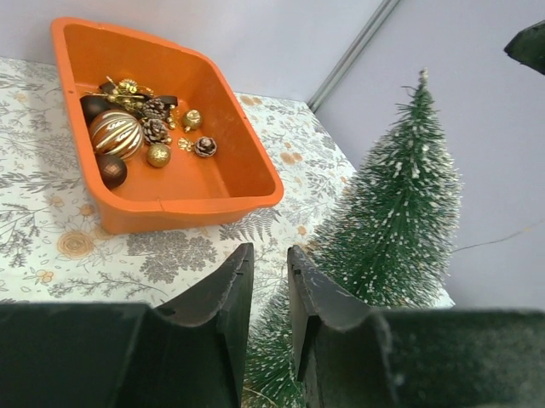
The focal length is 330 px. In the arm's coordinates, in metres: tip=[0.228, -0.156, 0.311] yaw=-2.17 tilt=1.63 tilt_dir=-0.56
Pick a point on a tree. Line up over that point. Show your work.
Tree: pixel (383, 246)
Where the gripper would land: (124, 402)
Gap right in the picture ≈ 0.072 m
Gap up in the picture ≈ 0.027 m
Picture right, in the arm's axes = (cos(yaw), sin(yaw)) = (cos(-2.17), sin(-2.17)) = (-0.564, -0.826)
Picture up, in the arm's axes = (-sin(yaw), cos(yaw)) = (0.826, -0.564)
Move = gap right · picture right + gap up · picture up = 0.072 · (-0.564, -0.826) + 0.027 · (0.826, -0.564) = (-0.018, -0.075) m
Goal = tip + move = (0.228, -0.156) + (-0.018, -0.075) = (0.210, -0.231) m
Length of the move = √((-0.018)² + (-0.075)²) = 0.077 m
Lined up before the move (within 0.02 m)? 0.077 ≥ 0.02, so no
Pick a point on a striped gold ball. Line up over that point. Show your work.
Striped gold ball: pixel (116, 132)
Where the gripper would land: (124, 402)
Gap right in the picture ≈ -0.123 m
Gap up in the picture ≈ 0.310 m
Picture right, in the arm's axes = (cos(yaw), sin(yaw)) = (cos(-2.17), sin(-2.17)) = (-0.564, -0.826)
Picture up, in the arm's axes = (-sin(yaw), cos(yaw)) = (0.826, -0.564)
Move = gap right · picture right + gap up · picture up = -0.123 · (-0.564, -0.826) + 0.310 · (0.826, -0.564) = (0.325, -0.073) m
Goal = tip + move = (0.228, -0.156) + (0.325, -0.073) = (0.553, -0.229) m
Length of the move = √(0.325² + (-0.073)²) = 0.333 m
Lined up before the move (within 0.02 m)? 0.333 ≥ 0.02, so no
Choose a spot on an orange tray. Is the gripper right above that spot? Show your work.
Orange tray: pixel (197, 191)
Where the gripper would land: (124, 402)
Gap right in the picture ≈ 0.022 m
Gap up in the picture ≈ 0.324 m
Picture right, in the arm's axes = (cos(yaw), sin(yaw)) = (cos(-2.17), sin(-2.17)) = (-0.564, -0.826)
Picture up, in the arm's axes = (-sin(yaw), cos(yaw)) = (0.826, -0.564)
Move = gap right · picture right + gap up · picture up = 0.022 · (-0.564, -0.826) + 0.324 · (0.826, -0.564) = (0.255, -0.201) m
Goal = tip + move = (0.228, -0.156) + (0.255, -0.201) = (0.483, -0.357) m
Length of the move = √(0.255² + (-0.201)²) = 0.325 m
Lined up (within 0.02 m)? 0.325 ≥ 0.02, so no
